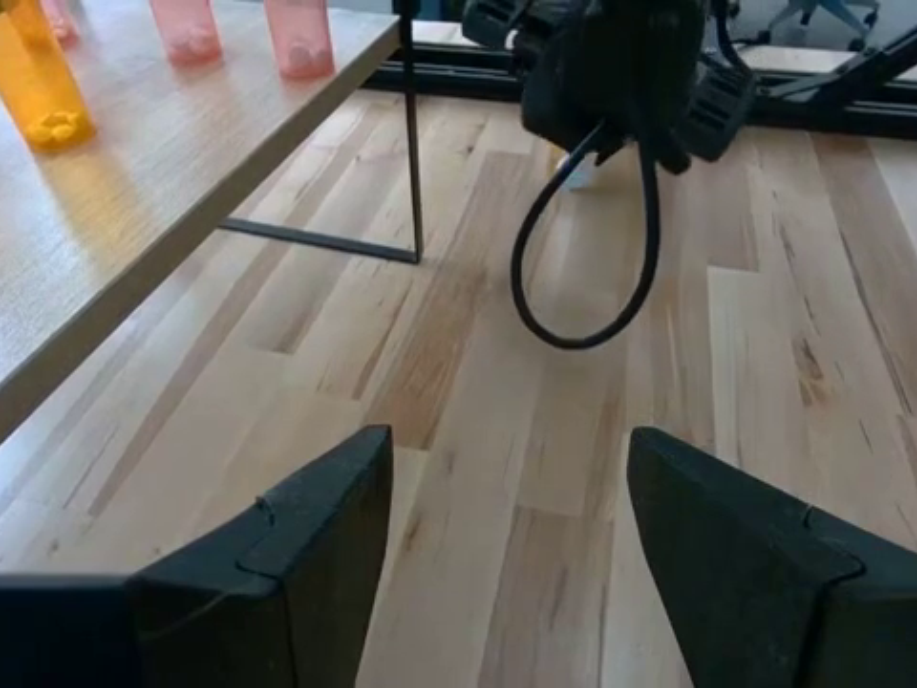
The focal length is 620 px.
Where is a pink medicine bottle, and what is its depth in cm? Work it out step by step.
Location: (295, 31)
Edges: (273, 41), (329, 34)
Size in pixels = √((329 − 273)² + (41 − 34)²) = 56 px
Actual size ≈ 2.2 cm
Distance = focal length × actual size / size in pixels = 620 × 2.2 / 56 = 24.4 cm
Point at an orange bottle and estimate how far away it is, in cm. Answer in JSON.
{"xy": [52, 107], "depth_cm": 20.7}
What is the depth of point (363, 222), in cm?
42.7
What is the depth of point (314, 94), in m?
0.236
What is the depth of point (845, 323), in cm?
35.1
